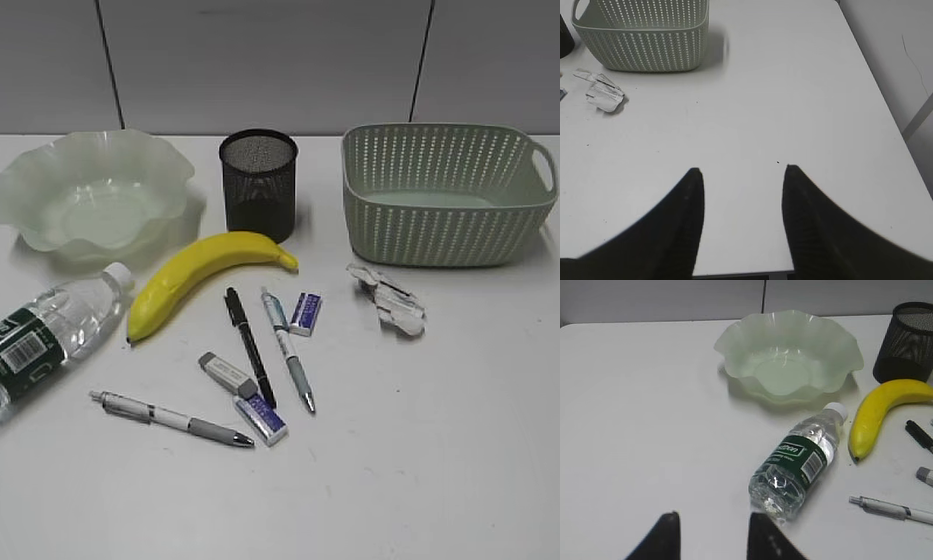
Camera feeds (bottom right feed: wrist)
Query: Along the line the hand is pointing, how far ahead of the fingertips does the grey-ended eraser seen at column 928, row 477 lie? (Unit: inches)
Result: Approx. 11.0 inches
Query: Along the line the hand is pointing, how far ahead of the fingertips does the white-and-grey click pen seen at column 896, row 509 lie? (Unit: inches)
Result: Approx. 9.6 inches
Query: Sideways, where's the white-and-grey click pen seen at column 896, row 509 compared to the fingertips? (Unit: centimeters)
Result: 20.3 centimeters right
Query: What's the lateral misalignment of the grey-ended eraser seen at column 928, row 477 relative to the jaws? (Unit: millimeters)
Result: 254 millimeters right
